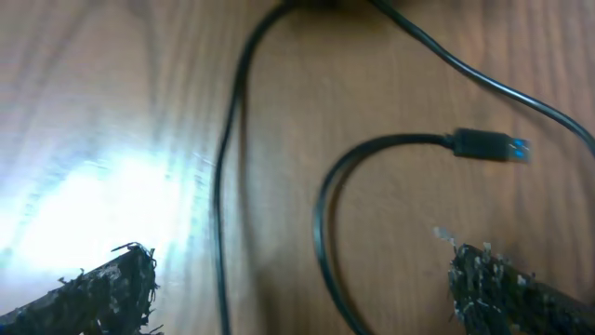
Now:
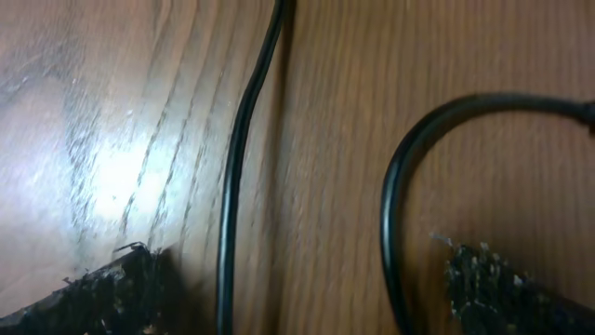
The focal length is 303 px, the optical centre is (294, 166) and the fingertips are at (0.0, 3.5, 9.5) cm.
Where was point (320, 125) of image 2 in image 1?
[273, 171]
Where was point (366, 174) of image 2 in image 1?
[307, 201]
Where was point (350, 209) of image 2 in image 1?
[298, 226]
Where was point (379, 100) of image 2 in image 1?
[311, 150]
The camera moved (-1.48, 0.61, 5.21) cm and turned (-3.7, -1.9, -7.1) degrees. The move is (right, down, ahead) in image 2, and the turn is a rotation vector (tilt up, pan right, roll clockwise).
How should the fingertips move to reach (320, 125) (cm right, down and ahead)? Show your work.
In image 1: (273, 171)
Lens distortion: small
Corrected for the turn = (273, 171) rotated by (3.7, 1.9, 7.1) degrees = (284, 149)
Shift in x = 284 - 320 = -36 px
Pixels from centre = 284 - 294 = -10 px
Depth = (focal length * move right - pixels from centre * move ahead) / shift = (303 * (-1.48) - (-10) * 5.21) / (-36) = (-448.44 - (-52.1)) / (-36) = -396.34 / (-36) = 11.0 cm
Right of the camera = (x - centre x) * depth / focal length = (320 - 294) * 11.0 / 303 = 0.9 cm
Down from the camera = (y - centre y) * depth / focal length = (125 - 166) * 11.0 / 303 = -1.5 cm
Offset = (right, down, depth) - fingertips = (0.9, -1.5, 11.0) - (0.0, 3.5, 9.5) = (0.9, -5.0, 1.5) cm
Between the fingers? no
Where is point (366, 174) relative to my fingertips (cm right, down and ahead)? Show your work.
In image 1: (307, 201)
Lens distortion: small
Corrected for the turn = (307, 201) rotated by (3.7, 1.9, 7.1) degrees = (314, 183)
Shift in x = 314 - 366 = -52 px
Pixels from centre = 314 - 294 = 20 px
Depth = (focal length * move right - pixels from centre * move ahead) / shift = (303 * (-1.48) - 20 * 5.21) / (-52) = (-448.44 - 104.2) / (-52) = -552.64 / (-52) = 10.6 cm
Right of the camera = (x - centre x) * depth / focal length = (366 - 294) * 10.6 / 303 = 2.5 cm
Down from the camera = (y - centre y) * depth / focal length = (174 - 166) * 10.6 / 303 = 0.3 cm
Offset = (right, down, depth) - fingertips = (2.5, 0.3, 10.6) - (0.0, 3.5, 9.5) = (2.5, -3.2, 1.1) cm
Between the fingers? no
